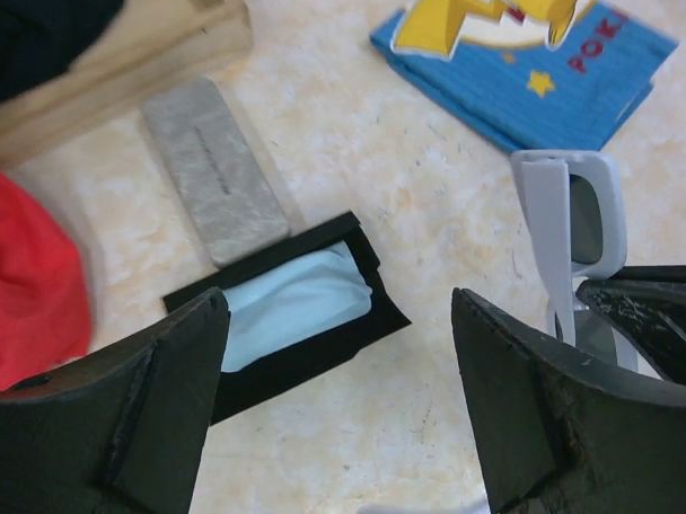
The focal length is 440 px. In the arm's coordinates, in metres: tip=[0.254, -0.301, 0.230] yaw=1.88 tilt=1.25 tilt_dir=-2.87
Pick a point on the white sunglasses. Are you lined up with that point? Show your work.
White sunglasses: pixel (548, 227)
Going straight down, the gripper lands at: (319, 363)
Error right in the picture ≈ 0.089 m
Error up in the picture ≈ 0.037 m
Picture right, in the arm's axes = (cos(yaw), sin(yaw)) = (cos(1.88), sin(1.88)) = (-0.304, 0.953)
Picture up, in the arm's axes = (-sin(yaw), cos(yaw)) = (-0.953, -0.304)
Move = error right * picture right + error up * picture up = 0.089 * (-0.304, 0.953) + 0.037 * (-0.953, -0.304) = (-0.062, 0.074) m
Target = tip + move = (0.254, -0.301) + (-0.062, 0.074) = (0.192, -0.227) m
Distance to move = sqrt((-0.062)^2 + 0.074^2) = 0.097 m
Lined up (within 0.02 m)? 0.097 >= 0.02, so no
